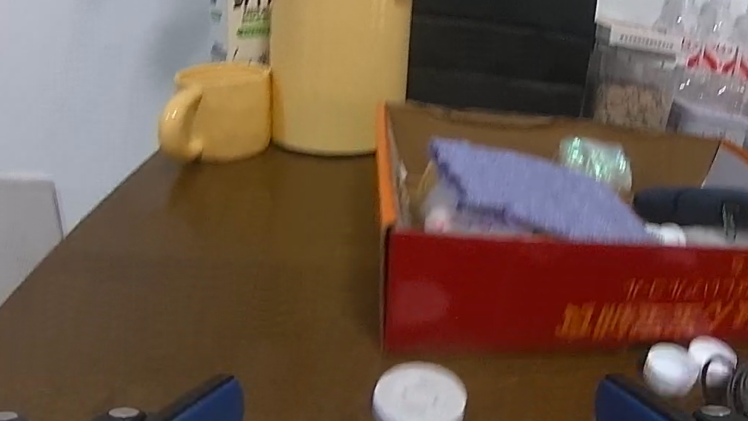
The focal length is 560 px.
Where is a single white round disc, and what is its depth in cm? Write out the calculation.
Position in the image: (421, 402)
Opposite edges: (373, 394), (465, 413)
Span in the image = √((465 − 373)² + (413 − 394)²) = 94 px
Physical span ≈ 4.1 cm
Depth = focal length × physical span / span in the image = 560 × 4.1 / 94 = 24.4 cm
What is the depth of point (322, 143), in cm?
52.1
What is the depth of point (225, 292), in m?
0.312
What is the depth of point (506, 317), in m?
0.266
